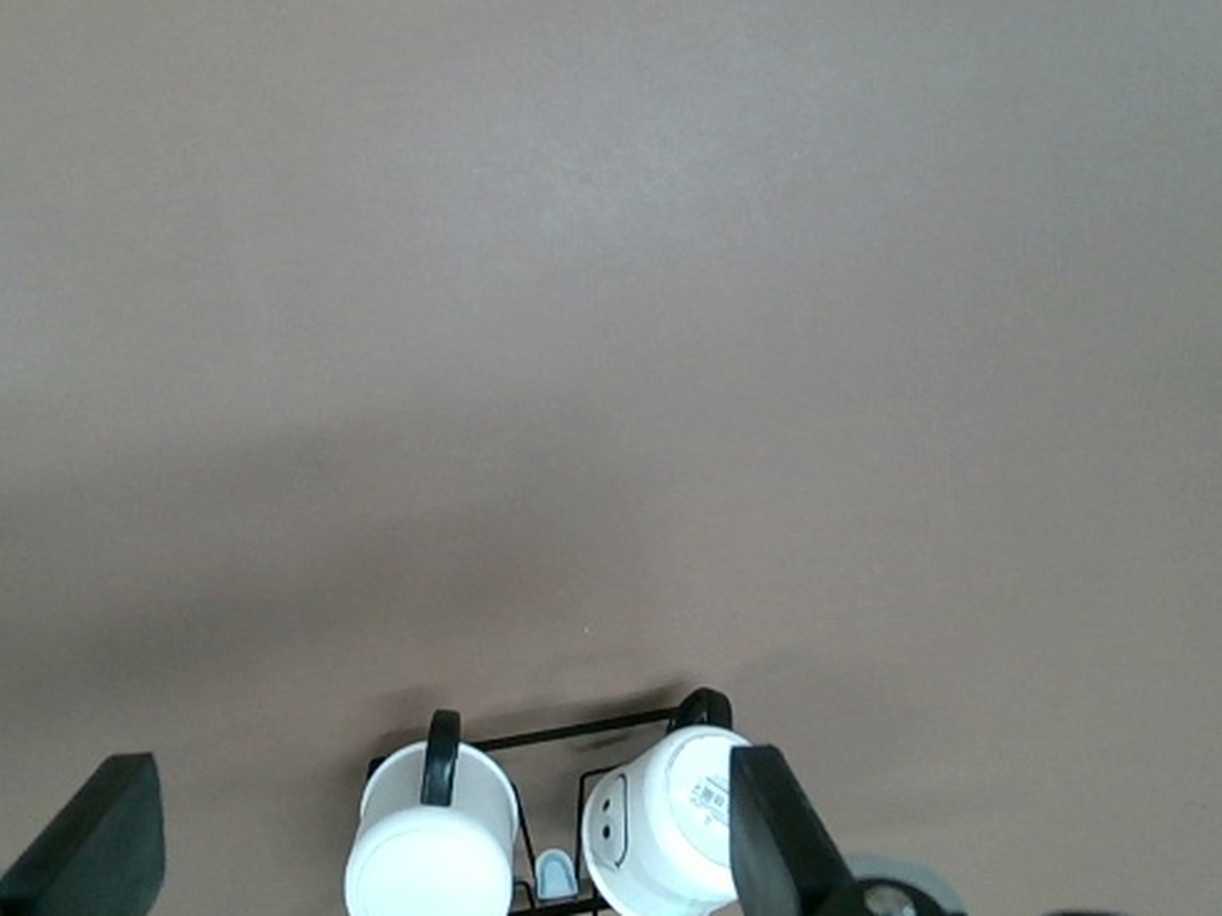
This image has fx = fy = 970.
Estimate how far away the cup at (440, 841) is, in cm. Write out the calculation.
Real size ≈ 8.1 cm
Endpoints: (361, 824), (511, 857)
Apparent size = √((511 - 361)² + (857 - 824)²) = 154 px
Depth = focal length × real size / apparent size = 970 × 8.1 / 154 = 51.0 cm
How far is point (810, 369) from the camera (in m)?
0.60
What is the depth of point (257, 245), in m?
0.58
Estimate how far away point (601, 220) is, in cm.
58.7
